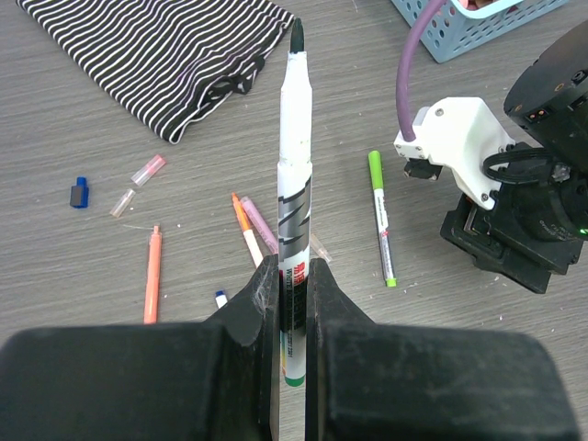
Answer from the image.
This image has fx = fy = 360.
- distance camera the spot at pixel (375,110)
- around 0.407 meters
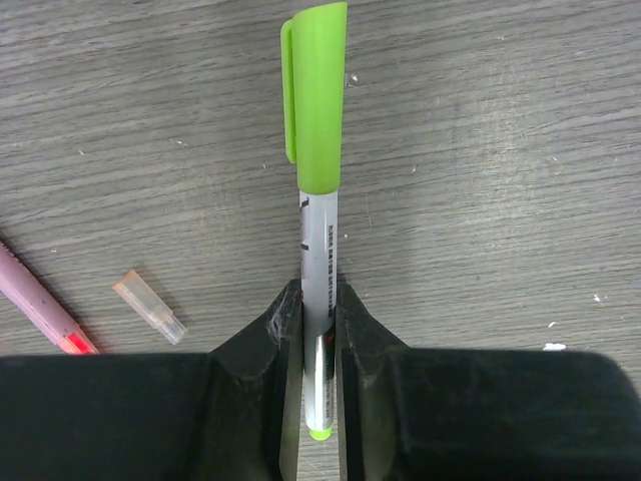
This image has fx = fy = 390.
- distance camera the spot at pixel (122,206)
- around 0.141 meters
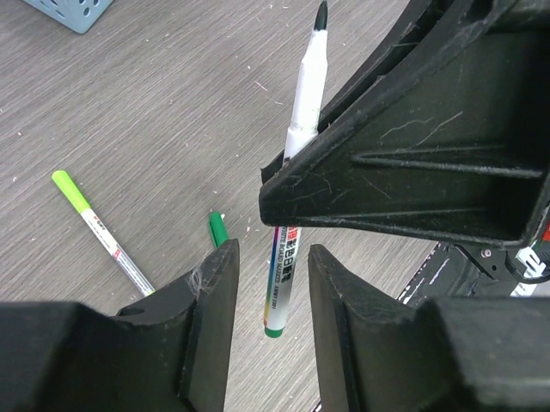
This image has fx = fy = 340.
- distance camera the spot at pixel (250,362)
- around 0.311 meters
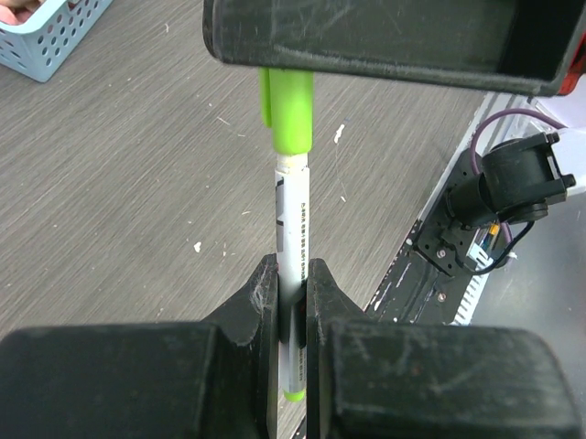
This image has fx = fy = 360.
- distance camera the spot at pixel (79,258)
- around 0.330 meters
